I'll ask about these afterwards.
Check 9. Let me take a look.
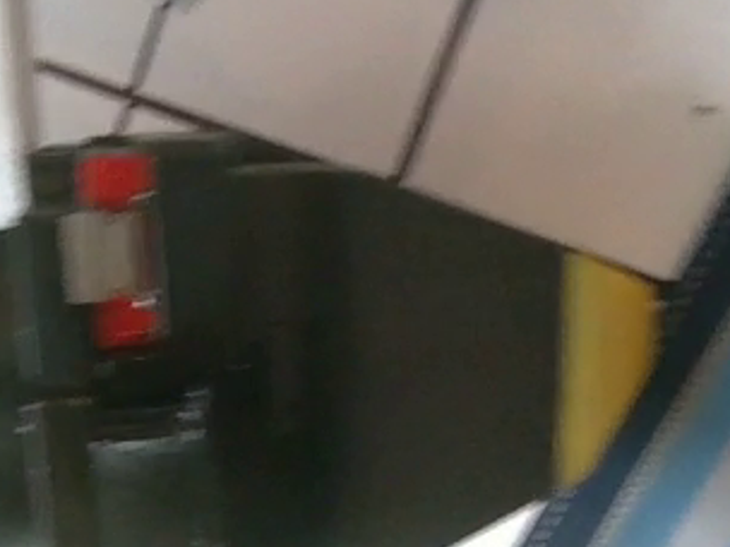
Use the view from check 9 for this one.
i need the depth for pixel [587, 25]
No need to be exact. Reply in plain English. Measured from the camera, pixel [587, 25] is 7 inches away.
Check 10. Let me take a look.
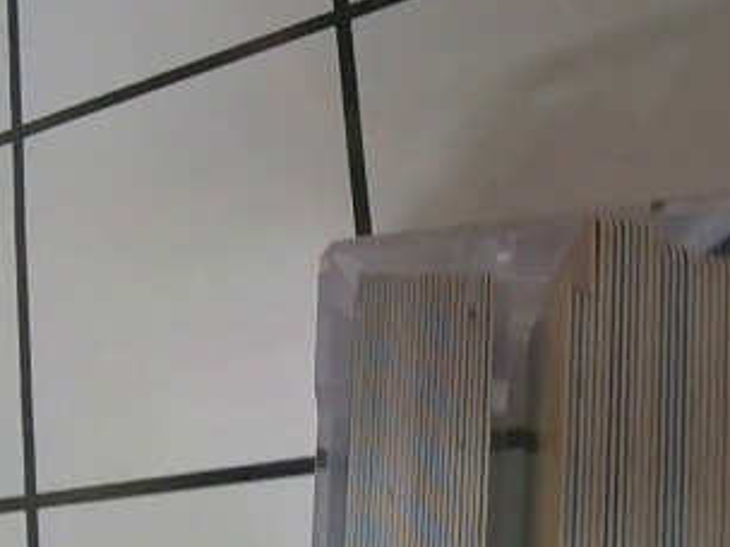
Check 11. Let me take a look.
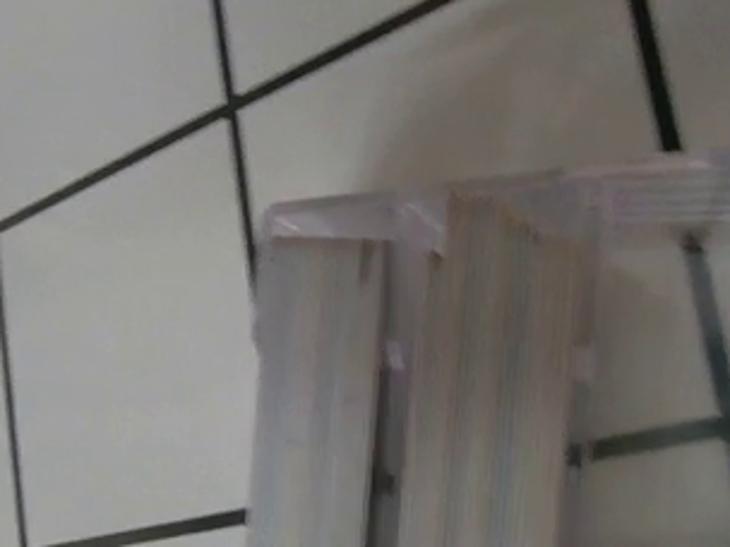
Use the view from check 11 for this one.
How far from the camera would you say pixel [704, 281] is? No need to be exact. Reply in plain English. The z-distance from the camera to pixel [704, 281] is 7 inches.
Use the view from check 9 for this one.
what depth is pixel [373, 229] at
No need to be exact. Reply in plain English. The z-distance from the camera to pixel [373, 229] is 5 inches.
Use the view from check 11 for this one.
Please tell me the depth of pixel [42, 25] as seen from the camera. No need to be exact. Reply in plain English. The z-distance from the camera to pixel [42, 25] is 11 inches.
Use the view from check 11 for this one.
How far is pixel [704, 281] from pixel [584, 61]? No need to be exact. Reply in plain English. A straight line from pixel [704, 281] to pixel [584, 61] would be 2 inches long.
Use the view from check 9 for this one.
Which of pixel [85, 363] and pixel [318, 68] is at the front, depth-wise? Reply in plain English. Depth-wise, of pixel [85, 363] and pixel [318, 68], the nearer is pixel [85, 363].
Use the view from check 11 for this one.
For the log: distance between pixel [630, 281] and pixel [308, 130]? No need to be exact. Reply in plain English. Going straight from pixel [630, 281] to pixel [308, 130] covers 3 inches.
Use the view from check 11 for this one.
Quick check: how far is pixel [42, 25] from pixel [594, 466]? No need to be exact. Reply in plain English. A string stretched from pixel [42, 25] to pixel [594, 466] would measure 8 inches.
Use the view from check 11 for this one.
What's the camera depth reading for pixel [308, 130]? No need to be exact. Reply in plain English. The z-distance from the camera to pixel [308, 130] is 9 inches.
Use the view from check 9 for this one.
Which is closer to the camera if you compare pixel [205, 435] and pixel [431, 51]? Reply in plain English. Looking at pixel [205, 435] and pixel [431, 51], the camera sits closer to pixel [205, 435].
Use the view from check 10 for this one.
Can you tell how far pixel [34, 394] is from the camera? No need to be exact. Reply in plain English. Relative to the camera, pixel [34, 394] sits at a depth of 9 inches.
